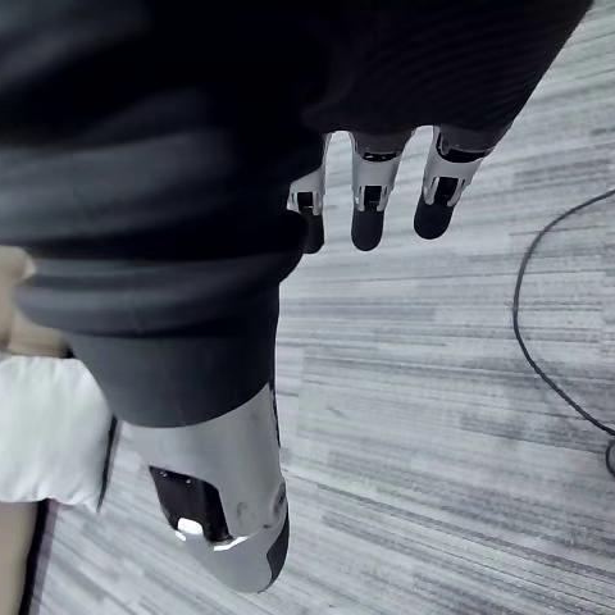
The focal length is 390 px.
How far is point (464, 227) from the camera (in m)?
0.652
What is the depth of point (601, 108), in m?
0.574
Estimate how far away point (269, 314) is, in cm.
6.7
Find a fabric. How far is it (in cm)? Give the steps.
Position in the image: (27, 419)
Opposite edges: (6, 501), (30, 357)
Apparent size = √((30 − 6)² + (501 − 357)²) = 146 px
Physical size ≈ 36.2 cm
Distance from the camera = focal length × physical size ÷ apparent size = 390 × 36.2 ÷ 146 = 96.7 cm
